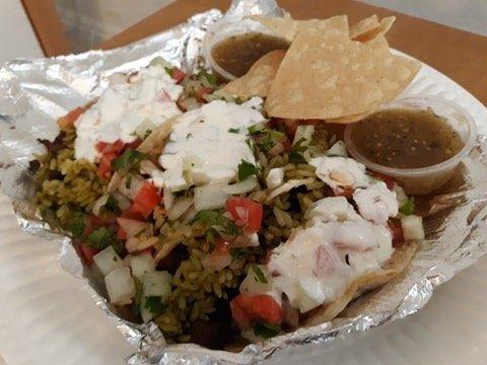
### In terms of depth, which comes first from the camera: the diced tomato located at x=256, y=309 or the tortilla chip located at x=336, y=77?
diced tomato

### Report the longest visible dimension of the tortilla chip located at x=336, y=77. I need it in centimeters.
7.1

### What's the actual width across the diced onion located at x=120, y=286 in centimeters?
1.1

